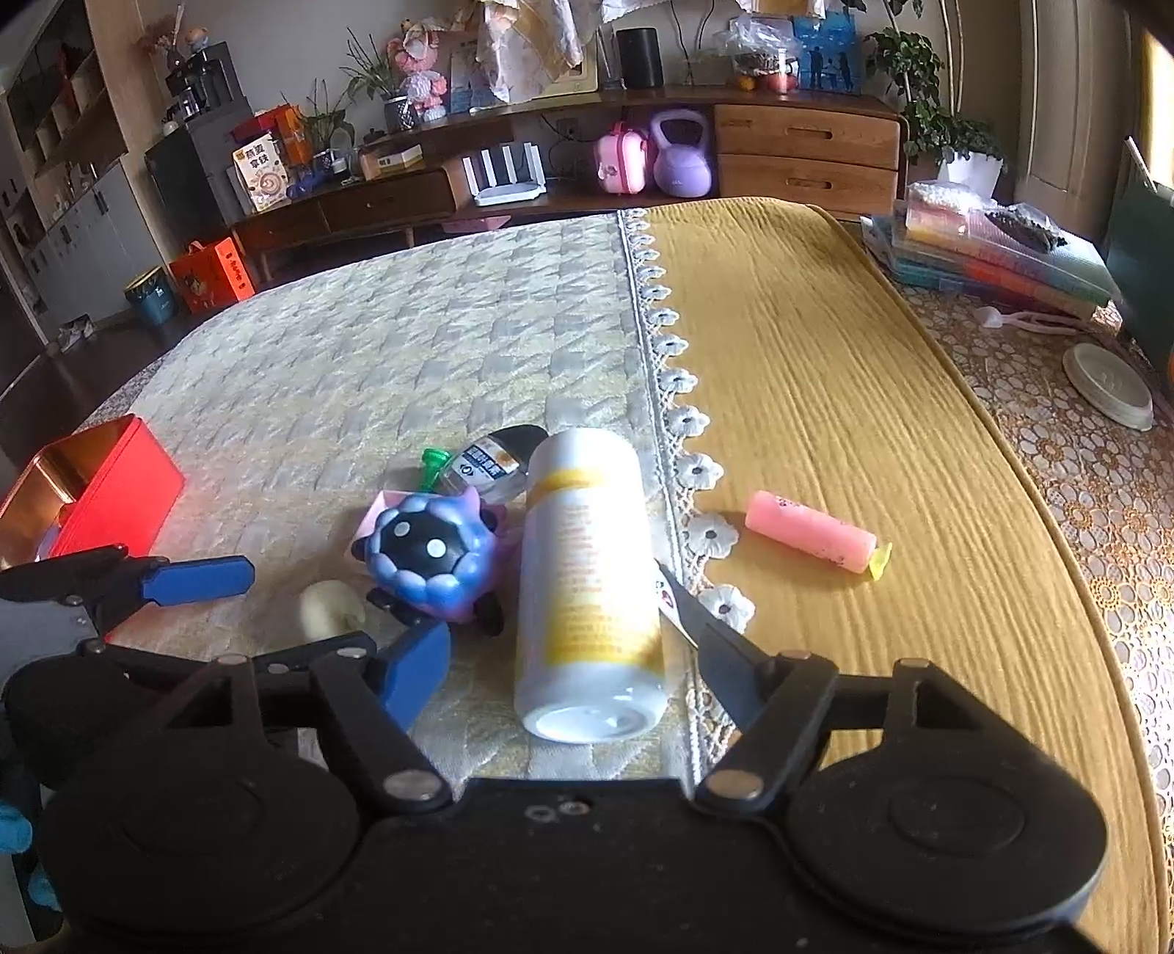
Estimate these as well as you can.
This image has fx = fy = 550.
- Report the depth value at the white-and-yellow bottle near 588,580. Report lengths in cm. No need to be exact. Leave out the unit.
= 16
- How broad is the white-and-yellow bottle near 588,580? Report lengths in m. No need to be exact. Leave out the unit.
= 0.04
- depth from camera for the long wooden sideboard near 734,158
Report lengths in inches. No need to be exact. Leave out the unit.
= 48
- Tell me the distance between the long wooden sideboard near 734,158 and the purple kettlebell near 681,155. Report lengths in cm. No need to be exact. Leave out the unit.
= 15
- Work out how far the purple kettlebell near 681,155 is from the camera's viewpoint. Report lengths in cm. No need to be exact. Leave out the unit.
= 127
